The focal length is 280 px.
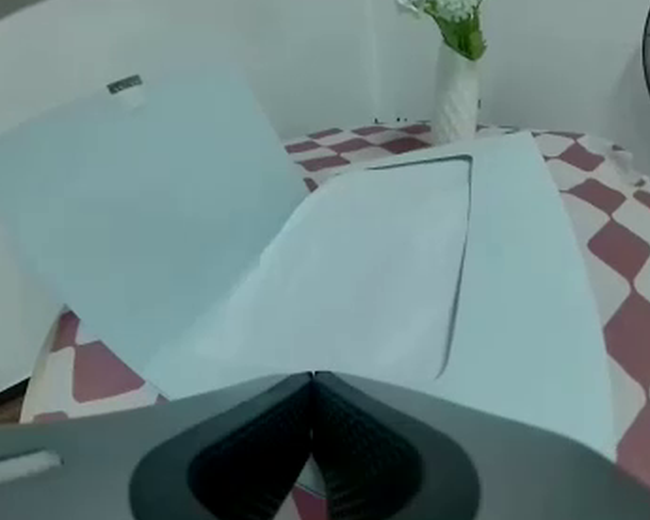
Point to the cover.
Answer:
(144, 202)

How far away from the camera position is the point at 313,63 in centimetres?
96.5

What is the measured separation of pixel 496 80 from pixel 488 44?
0.635 feet

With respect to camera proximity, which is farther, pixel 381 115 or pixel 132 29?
pixel 381 115

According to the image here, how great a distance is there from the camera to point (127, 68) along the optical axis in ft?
2.114

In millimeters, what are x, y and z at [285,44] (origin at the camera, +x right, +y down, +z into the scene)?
(-140, -780, 869)

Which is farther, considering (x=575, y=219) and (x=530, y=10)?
(x=530, y=10)

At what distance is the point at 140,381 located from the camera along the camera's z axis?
21.7 centimetres

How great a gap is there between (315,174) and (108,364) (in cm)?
39.7

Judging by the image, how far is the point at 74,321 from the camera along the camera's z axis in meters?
0.276

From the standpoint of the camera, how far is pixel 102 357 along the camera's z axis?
23.6cm

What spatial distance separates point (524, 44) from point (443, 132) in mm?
1321

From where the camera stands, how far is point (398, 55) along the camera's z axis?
1.050 meters

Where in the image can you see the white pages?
[368, 270]

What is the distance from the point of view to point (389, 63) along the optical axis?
108.3 centimetres

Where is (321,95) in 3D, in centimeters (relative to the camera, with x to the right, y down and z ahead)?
(-1.3, -67.2, 105.8)

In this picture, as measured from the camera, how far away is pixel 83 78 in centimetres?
58.3

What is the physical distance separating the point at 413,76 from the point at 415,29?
0.700 ft

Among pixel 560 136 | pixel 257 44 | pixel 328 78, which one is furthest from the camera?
pixel 328 78
